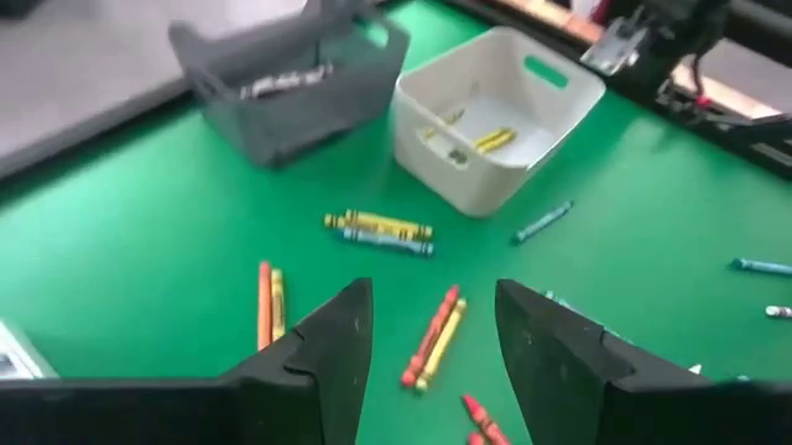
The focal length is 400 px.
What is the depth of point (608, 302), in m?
0.347
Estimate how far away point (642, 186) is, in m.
0.446
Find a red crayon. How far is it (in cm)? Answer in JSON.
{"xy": [418, 359], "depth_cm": 28.6}
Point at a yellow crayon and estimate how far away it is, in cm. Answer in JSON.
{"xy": [447, 334], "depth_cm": 30.0}
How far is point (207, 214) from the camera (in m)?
0.336
